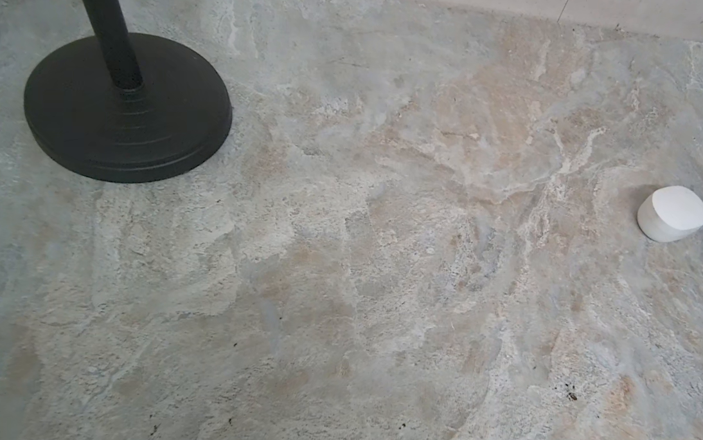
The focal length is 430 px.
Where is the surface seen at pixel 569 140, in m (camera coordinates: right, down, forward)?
(0.206, -0.070, 0.381)

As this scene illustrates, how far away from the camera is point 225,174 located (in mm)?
313

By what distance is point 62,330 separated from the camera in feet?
0.817

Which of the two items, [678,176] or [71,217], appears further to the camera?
[678,176]

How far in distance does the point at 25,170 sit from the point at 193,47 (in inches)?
5.57

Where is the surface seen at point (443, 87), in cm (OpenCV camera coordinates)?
(8.6, -11.2, 39.3)

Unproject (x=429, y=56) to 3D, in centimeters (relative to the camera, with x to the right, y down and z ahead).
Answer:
(7.7, -14.4, 41.4)

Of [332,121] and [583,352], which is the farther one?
[332,121]

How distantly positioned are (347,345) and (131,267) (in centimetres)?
12.8

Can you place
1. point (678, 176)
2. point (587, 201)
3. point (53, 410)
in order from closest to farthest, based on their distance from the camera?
1. point (53, 410)
2. point (587, 201)
3. point (678, 176)

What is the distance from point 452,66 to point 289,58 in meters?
0.148

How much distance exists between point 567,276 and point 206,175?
0.864 feet

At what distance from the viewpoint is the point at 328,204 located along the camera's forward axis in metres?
0.309

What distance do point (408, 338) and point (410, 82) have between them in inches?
8.77

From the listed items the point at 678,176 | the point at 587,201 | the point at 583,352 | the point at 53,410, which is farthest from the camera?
the point at 678,176

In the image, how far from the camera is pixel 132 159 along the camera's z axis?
295 mm

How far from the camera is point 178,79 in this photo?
331 millimetres

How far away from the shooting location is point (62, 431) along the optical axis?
224 millimetres

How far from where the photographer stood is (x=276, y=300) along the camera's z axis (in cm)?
26.8

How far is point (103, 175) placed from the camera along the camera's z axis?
0.296 m

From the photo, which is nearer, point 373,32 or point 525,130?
point 525,130

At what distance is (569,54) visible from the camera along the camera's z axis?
17.93 inches
